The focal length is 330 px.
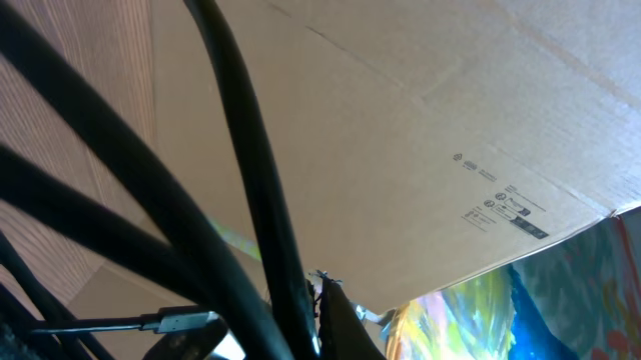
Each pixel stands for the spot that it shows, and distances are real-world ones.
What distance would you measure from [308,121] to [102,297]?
0.695 metres

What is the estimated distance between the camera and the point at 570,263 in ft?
4.721

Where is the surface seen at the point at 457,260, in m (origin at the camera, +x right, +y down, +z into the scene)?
(0.276, 0.163, 0.660)

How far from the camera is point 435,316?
111.0 cm

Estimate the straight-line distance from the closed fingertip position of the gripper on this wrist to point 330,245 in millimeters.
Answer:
706

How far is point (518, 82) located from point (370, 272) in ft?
1.863

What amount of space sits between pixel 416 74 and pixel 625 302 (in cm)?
168.5

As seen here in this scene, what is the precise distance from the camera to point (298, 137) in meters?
0.576

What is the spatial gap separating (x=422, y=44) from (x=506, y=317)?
118.8cm

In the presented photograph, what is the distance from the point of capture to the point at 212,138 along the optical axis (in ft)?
2.178

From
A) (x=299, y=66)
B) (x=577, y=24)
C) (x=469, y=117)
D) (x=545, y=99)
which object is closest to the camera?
(x=577, y=24)

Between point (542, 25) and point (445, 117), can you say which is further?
point (445, 117)

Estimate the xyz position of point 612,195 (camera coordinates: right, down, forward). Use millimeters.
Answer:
(395, 20, 437)

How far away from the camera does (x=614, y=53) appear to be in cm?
32.5

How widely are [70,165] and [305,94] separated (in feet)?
1.263

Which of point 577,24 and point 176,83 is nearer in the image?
point 577,24

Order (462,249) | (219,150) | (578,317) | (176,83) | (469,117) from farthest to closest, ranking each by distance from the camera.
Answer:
(578,317) > (219,150) > (462,249) > (176,83) > (469,117)

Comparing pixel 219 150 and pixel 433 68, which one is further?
pixel 219 150

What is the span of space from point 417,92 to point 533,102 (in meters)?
0.138

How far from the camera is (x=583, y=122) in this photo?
383 mm

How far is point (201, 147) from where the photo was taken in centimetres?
70.1

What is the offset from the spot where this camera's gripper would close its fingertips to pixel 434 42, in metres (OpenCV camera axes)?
(0.134, -0.197, 0.288)

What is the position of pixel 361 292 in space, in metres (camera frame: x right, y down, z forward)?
(0.110, 0.313, 0.908)

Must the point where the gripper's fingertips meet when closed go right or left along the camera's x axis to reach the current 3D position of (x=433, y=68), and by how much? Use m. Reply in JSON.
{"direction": "right", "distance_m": 0.141}

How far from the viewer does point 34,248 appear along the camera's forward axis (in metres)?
0.534

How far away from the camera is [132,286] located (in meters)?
0.833

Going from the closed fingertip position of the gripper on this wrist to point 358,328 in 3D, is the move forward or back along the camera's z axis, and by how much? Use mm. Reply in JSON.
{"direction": "back", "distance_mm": 31}
